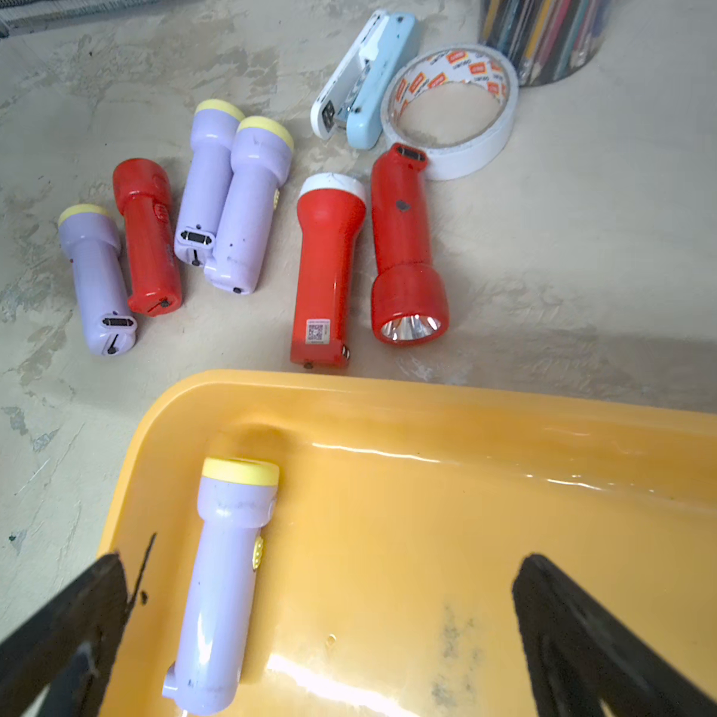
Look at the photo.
The red flashlight at (140,177) — how far ahead of the fingertips along the approach axis?
Answer: The remaining forward travel before the fingers are even with the red flashlight at (140,177) is 0.30 m.
Advance the TCP 0.2 m along its approach direction: would it remain short of the lilac flashlight at (239,484)?
Answer: nope
For the TCP to reach the tape roll at (458,63), what translation is needed in the TCP frame?
Answer: Seen from the gripper's frame, the fingertips reach the tape roll at (458,63) by moving 0.10 m to the right, 0.13 m up and 0.29 m forward.
Before grasping the red flashlight at (140,177), does the gripper need to go left?
Answer: yep
Left of the end effector or right of it, where's the lilac flashlight at (239,484)?
Answer: In the photo, the lilac flashlight at (239,484) is found to the left of the gripper.
I'm the arm. In my wrist camera, how far is the red flashlight at (140,177) above or below where I'm pointing?
Answer: The up/down move of the end effector in its own frame that lines it up with the red flashlight at (140,177) is 0.06 m up.
